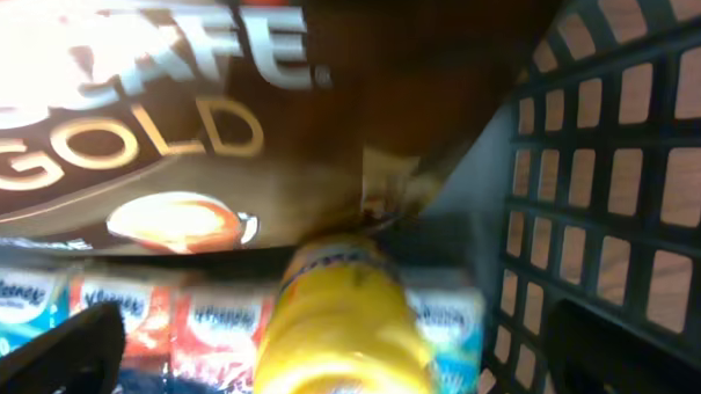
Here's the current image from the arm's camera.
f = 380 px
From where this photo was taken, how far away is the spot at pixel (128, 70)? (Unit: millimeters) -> 90 mm
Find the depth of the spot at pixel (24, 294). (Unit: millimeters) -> 186 mm
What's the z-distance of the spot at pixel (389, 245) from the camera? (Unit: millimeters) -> 227 mm
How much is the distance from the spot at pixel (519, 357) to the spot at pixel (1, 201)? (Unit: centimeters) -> 24 cm
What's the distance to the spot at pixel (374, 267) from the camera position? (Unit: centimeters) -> 15 cm
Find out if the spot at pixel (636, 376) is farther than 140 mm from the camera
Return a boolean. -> false
